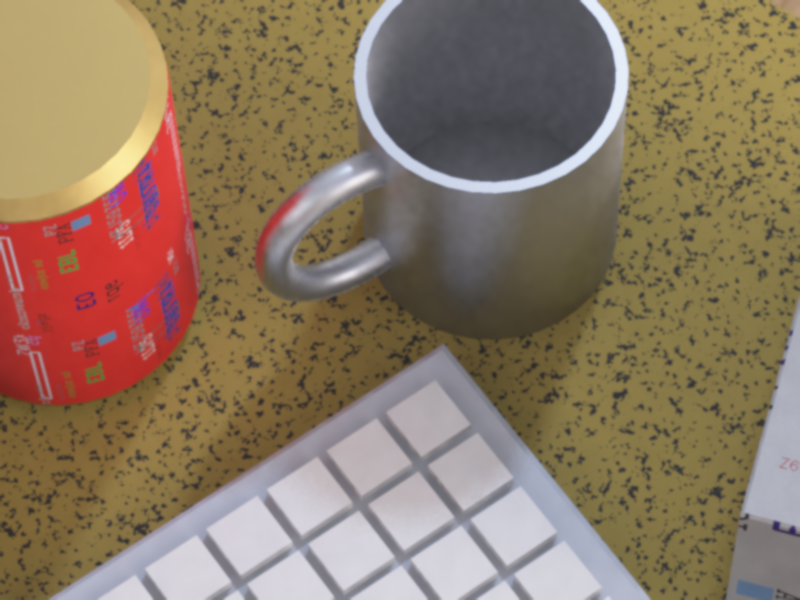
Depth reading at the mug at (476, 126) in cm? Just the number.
92.0

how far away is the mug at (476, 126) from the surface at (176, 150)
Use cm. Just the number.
11.9

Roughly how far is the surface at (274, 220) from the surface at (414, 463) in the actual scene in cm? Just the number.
7.6

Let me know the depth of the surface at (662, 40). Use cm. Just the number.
93.7

